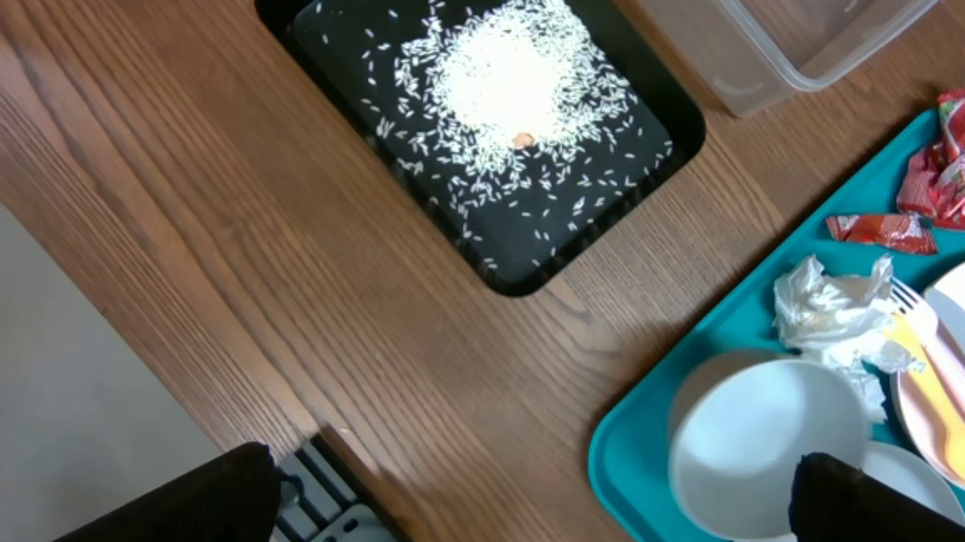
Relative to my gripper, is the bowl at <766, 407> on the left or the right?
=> right
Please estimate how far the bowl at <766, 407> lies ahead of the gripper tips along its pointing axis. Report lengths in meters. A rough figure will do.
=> 0.21
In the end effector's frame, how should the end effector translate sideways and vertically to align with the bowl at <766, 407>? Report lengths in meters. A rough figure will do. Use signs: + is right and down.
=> (0.15, 0.16)
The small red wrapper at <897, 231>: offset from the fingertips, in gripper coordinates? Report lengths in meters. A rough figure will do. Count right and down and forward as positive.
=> (0.26, 0.07, 0.30)
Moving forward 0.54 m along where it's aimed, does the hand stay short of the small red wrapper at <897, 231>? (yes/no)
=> no
